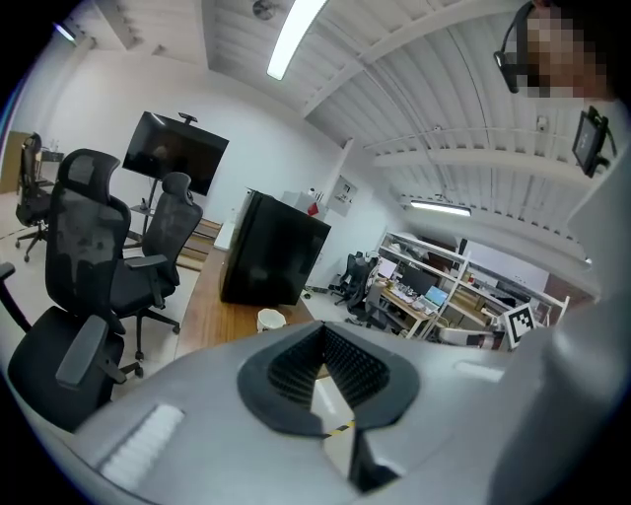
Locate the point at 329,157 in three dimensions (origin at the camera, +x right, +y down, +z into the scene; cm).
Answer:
(20.2, -160.9, 229.1)

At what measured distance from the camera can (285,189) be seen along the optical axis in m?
2.137

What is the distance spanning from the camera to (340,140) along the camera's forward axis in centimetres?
229.5

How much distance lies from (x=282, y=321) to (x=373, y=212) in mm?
3040

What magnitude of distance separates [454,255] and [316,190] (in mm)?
2783

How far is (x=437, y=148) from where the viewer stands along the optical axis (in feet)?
4.847

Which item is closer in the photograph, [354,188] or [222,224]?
[222,224]

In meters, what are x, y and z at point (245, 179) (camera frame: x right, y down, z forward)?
(-1.013, -1.009, 1.831)

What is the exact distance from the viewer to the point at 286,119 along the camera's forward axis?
1.775 metres

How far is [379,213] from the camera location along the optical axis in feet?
10.356

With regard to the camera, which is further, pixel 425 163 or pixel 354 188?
pixel 354 188

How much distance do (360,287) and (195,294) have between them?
170.4 centimetres

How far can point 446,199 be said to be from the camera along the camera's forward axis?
1.983 meters

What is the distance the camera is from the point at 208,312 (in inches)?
18.27

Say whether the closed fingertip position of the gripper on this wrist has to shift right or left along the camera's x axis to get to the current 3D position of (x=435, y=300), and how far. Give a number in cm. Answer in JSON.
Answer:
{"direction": "right", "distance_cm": 174.3}

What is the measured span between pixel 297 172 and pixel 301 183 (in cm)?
19.3

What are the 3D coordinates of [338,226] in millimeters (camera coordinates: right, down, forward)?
(370, -450, 2622)

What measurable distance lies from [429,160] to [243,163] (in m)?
2.524

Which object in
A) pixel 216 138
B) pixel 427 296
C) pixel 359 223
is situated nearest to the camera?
pixel 216 138

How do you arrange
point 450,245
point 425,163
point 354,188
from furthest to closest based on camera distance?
point 450,245, point 354,188, point 425,163

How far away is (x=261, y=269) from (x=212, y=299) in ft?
0.829

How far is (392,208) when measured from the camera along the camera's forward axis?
340.2 centimetres

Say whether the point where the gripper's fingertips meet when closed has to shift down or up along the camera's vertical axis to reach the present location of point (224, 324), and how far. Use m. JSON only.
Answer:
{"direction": "down", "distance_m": 0.210}

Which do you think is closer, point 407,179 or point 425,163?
point 425,163

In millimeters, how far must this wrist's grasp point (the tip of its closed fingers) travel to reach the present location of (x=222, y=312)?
581

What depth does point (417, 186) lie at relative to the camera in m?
2.707

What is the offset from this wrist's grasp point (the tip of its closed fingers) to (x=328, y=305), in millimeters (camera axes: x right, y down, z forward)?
(185, 906, 2447)
